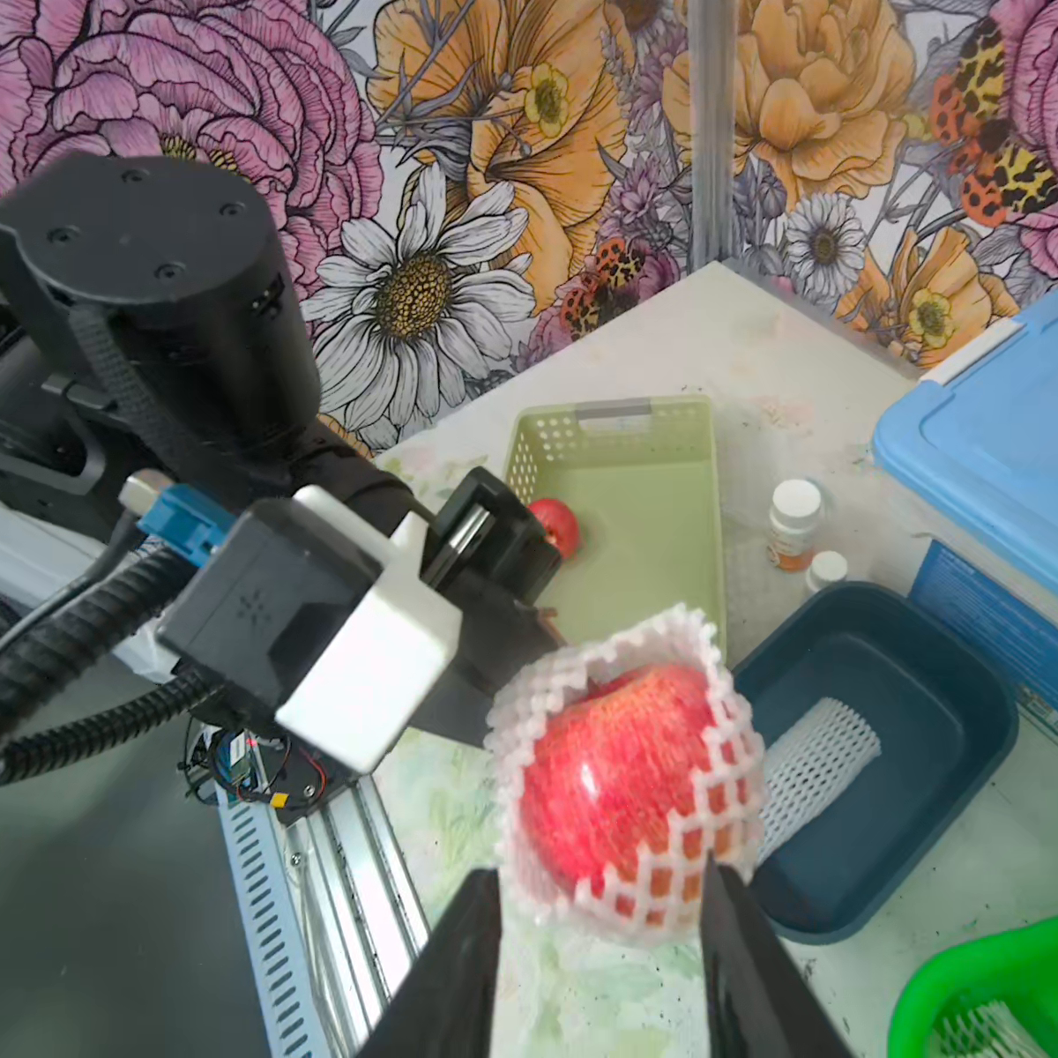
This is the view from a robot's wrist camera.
What's the biggest dimension of the red apple @ (619, 751) (m)? Leave out the unit. 0.050
The red apple @ (619, 751) width (m)? Leave out the unit. 0.034
Please tell me the depth of the red apple @ (619, 751) as seen from the camera. Measure in m. Leave out the unit. 0.135
Identify the one closer to the camera: the pale green basket @ (619, 457) or the bright green basket @ (1048, 972). bright green basket
